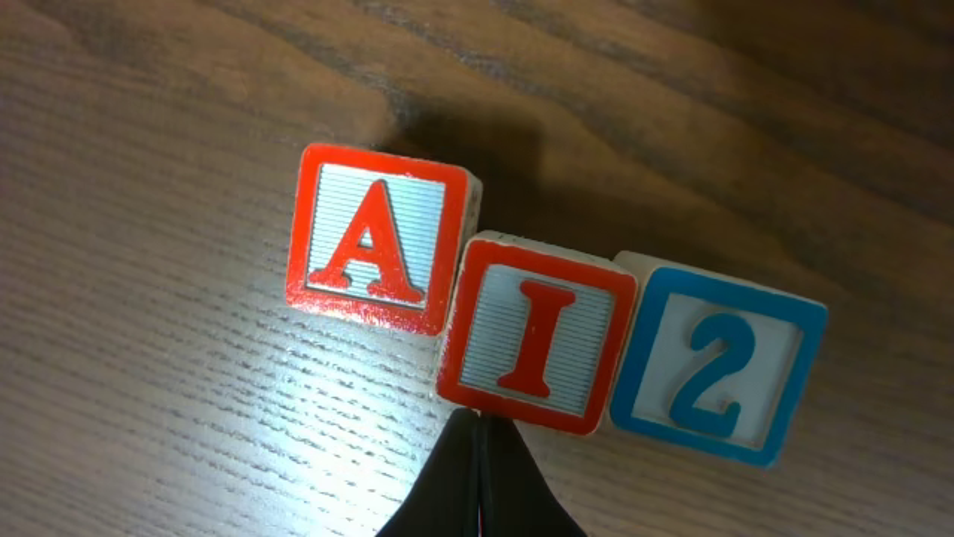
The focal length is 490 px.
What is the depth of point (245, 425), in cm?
12.3
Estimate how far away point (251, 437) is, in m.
0.12
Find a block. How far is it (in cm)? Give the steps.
Pixel: (385, 206)
Endpoints: (365, 323), (395, 157)
Size in pixels = √((395 − 365)² + (323 − 157)²) = 169 px
True size ≈ 2.9 cm
Distance from the camera = focal length × true size / size in pixels = 490 × 2.9 / 169 = 8.4 cm
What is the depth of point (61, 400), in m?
0.13
